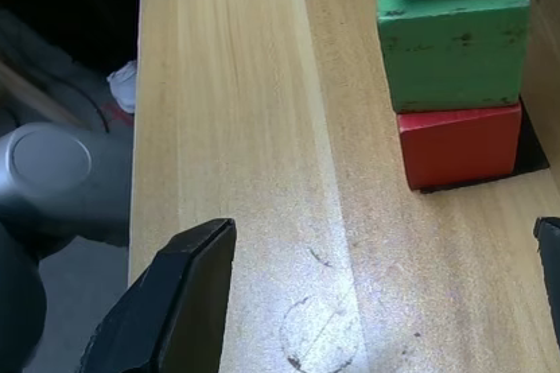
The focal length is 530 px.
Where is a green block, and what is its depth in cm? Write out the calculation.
Pixel: (452, 0)
Edge pixels: (378, 32), (528, 15)
Size in the image = √((528 - 378)² + (32 - 15)²) = 151 px
Physical size ≈ 3.9 cm
Depth = focal length · physical size / size in the image = 530 · 3.9 / 151 = 13.7 cm
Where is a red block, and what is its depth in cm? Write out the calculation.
Pixel: (462, 146)
Edge pixels: (403, 152), (517, 142)
Size in the image = √((517 - 403)² + (152 - 142)²) = 114 px
Physical size ≈ 3.9 cm
Depth = focal length · physical size / size in the image = 530 · 3.9 / 114 = 18.1 cm
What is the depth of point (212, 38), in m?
0.273
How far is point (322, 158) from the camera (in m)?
0.224
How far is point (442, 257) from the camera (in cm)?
19.3
